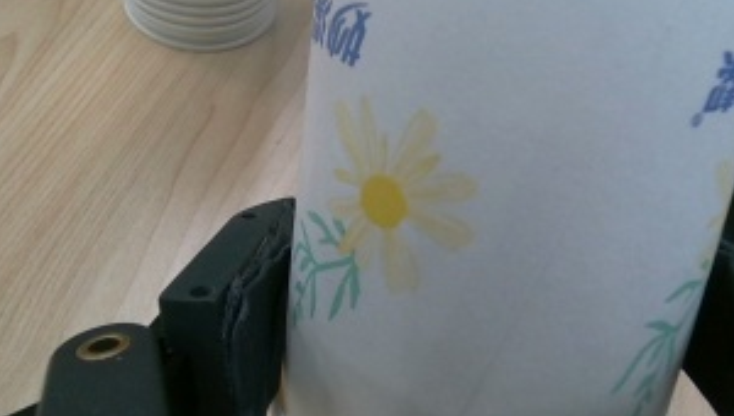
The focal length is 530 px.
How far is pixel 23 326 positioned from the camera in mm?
186

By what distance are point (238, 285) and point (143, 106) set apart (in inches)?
7.70

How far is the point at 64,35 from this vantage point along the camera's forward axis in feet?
0.85

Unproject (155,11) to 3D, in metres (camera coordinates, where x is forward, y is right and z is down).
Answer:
(0.254, -0.095, -0.089)

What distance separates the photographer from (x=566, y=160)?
0.163 ft

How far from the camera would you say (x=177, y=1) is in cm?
24.7

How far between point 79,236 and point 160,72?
0.09m

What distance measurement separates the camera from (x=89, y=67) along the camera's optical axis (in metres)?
0.25

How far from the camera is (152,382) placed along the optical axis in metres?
0.06

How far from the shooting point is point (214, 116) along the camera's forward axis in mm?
247

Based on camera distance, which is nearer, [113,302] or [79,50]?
[113,302]

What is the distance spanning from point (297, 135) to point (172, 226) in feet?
0.22

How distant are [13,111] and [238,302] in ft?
0.69

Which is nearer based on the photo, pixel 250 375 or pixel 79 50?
pixel 250 375

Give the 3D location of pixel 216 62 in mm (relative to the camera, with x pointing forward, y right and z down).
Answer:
(266, -71, -70)

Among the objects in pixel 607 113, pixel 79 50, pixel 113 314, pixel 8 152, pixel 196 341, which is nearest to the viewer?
pixel 607 113

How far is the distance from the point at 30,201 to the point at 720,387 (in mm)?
228

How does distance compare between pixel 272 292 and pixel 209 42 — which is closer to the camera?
pixel 272 292

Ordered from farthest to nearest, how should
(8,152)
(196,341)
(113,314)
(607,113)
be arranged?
(8,152) → (113,314) → (196,341) → (607,113)

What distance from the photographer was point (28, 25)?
0.854 feet

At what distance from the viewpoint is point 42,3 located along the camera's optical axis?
0.884ft

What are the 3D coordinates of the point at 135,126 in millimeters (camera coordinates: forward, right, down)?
(238, -98, -35)

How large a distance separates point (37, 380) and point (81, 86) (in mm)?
129
